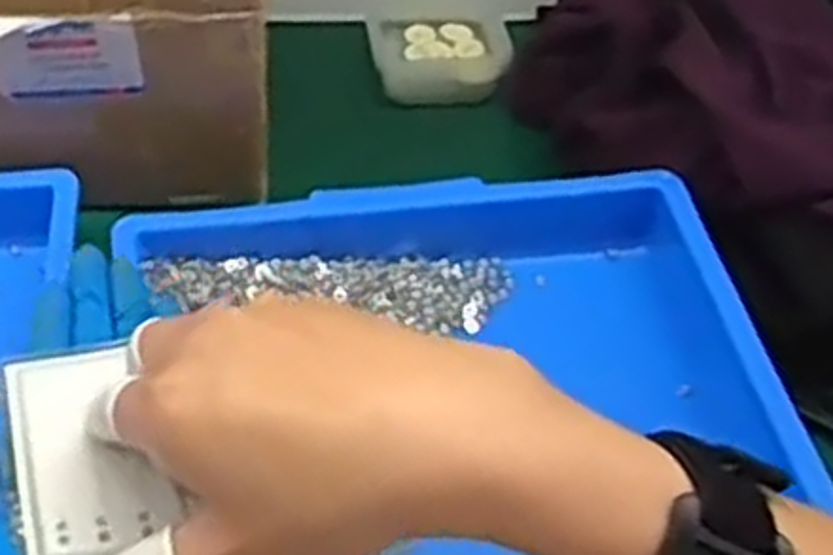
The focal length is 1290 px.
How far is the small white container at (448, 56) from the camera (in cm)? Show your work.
Edges: (372, 59), (511, 59)
Real size ≈ 8.7 cm
Size in pixels = 511 - 372 = 139 px
Depth = focal length * real size / size in pixels = 1290 * 8.7 / 139 = 80.7 cm
